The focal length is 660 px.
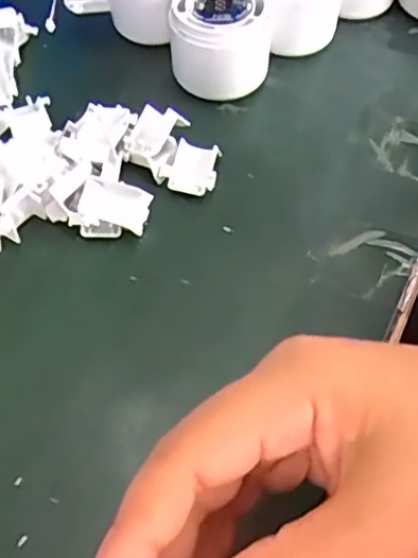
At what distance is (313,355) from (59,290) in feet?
0.538

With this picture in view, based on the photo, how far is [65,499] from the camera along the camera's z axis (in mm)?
271

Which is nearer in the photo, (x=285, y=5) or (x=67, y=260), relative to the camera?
(x=67, y=260)

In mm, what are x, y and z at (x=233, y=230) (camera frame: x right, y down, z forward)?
(13, -25, 339)

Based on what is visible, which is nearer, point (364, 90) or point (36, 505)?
point (36, 505)

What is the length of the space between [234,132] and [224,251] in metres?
0.076

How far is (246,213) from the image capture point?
0.343 m

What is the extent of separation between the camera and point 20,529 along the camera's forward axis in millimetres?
267

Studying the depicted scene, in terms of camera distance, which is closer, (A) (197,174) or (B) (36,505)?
(B) (36,505)

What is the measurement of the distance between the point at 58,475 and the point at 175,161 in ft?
0.540

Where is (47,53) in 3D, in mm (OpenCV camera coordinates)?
(-102, -143, 411)

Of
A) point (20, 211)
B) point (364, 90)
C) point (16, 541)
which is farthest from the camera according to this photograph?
point (364, 90)

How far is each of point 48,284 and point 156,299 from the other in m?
0.053

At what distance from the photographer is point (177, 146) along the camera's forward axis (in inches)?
13.90

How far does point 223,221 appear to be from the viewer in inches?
13.44

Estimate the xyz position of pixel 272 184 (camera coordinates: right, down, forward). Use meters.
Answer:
(0.034, -0.052, 0.356)

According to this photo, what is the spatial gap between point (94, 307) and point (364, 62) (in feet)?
0.776

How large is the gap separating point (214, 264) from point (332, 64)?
6.71 inches

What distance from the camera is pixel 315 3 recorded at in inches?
15.08

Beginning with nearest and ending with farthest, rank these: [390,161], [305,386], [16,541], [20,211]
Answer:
[305,386], [16,541], [20,211], [390,161]

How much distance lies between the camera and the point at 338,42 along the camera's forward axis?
0.419 metres

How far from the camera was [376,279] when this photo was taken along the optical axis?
1.054 feet

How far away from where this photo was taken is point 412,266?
0.325 metres
